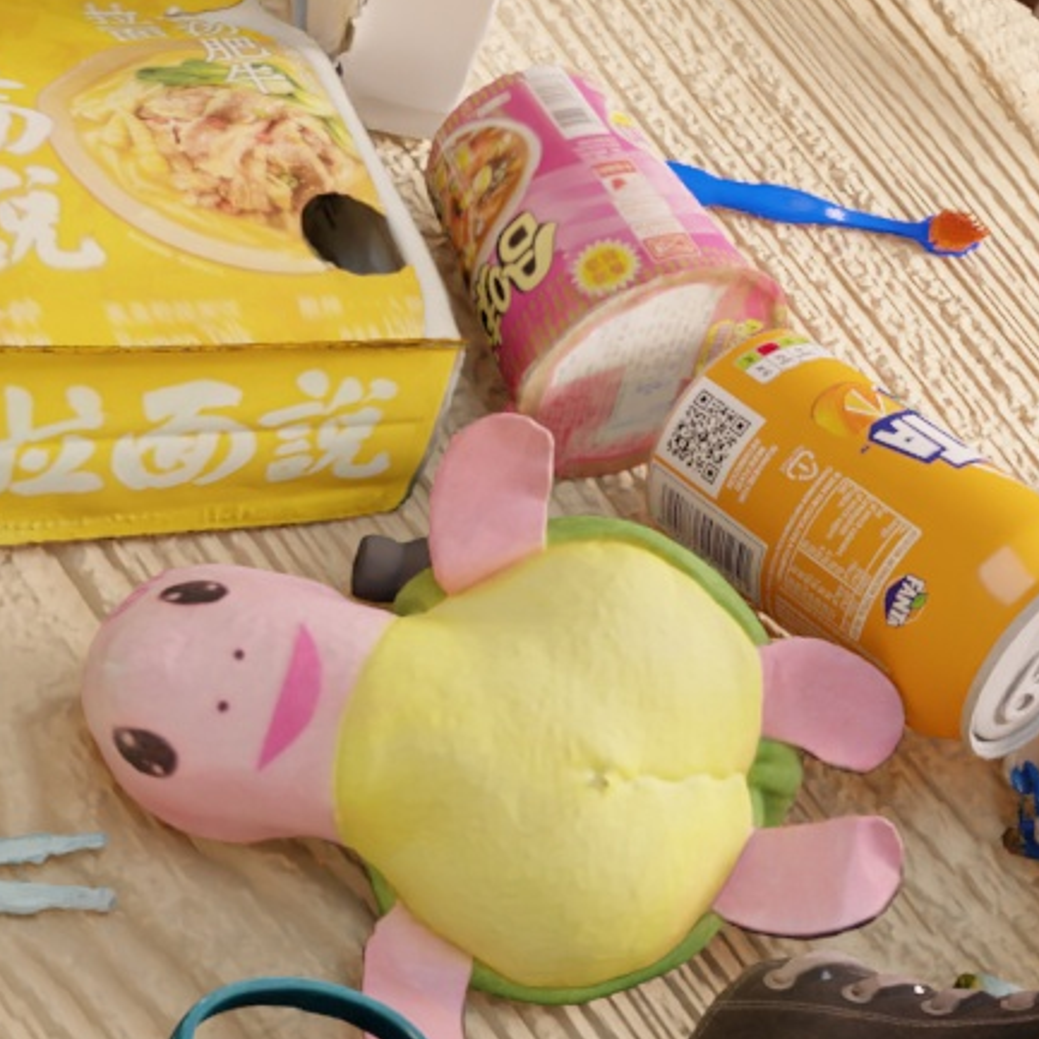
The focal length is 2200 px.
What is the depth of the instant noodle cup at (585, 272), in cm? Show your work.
Endpoints: (440, 124), (679, 394)
Actual span ≈ 11.9 cm
Span in the image = √((679 − 440)² + (394 − 124)²) = 361 px
Distance from the camera = focal length × actual span / span in the image = 2200 × 11.9 / 361 = 72.5 cm
